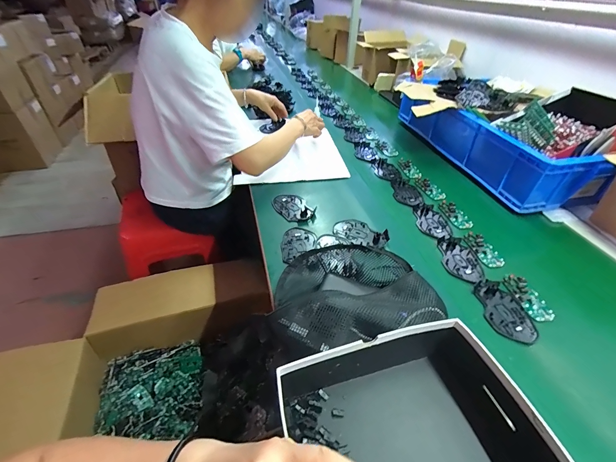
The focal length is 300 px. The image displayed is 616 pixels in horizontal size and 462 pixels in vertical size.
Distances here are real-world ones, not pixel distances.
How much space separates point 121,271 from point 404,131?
1.257 meters

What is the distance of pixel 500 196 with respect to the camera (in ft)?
2.479

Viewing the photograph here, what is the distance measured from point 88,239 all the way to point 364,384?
1640mm

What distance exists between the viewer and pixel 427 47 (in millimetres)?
1255

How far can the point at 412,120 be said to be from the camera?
1079 mm

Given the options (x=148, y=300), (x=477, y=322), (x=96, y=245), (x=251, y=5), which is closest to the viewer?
(x=477, y=322)

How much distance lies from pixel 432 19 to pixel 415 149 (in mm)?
852

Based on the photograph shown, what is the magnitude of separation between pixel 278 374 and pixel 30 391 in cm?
64.8

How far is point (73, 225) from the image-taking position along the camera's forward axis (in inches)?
65.26

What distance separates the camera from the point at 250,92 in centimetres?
97.3

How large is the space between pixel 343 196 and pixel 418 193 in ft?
0.632

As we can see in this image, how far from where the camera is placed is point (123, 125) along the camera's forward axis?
118.3cm

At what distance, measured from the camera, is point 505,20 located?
1154 millimetres

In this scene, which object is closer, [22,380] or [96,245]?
[22,380]

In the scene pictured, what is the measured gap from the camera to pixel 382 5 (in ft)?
5.392

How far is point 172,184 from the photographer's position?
826mm

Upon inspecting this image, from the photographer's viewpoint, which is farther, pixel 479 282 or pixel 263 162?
pixel 263 162

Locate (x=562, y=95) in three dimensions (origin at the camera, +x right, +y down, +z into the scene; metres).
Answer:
(0.648, -0.346, 0.762)

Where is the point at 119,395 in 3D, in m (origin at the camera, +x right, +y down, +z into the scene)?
(-0.489, 0.428, 0.776)

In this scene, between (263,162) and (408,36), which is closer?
(263,162)

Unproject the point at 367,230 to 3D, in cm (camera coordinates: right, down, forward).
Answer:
(12.9, 0.0, 64.6)

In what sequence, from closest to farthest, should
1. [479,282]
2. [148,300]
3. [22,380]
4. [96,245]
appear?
[479,282], [22,380], [148,300], [96,245]

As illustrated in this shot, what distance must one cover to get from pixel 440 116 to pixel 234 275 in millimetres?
811
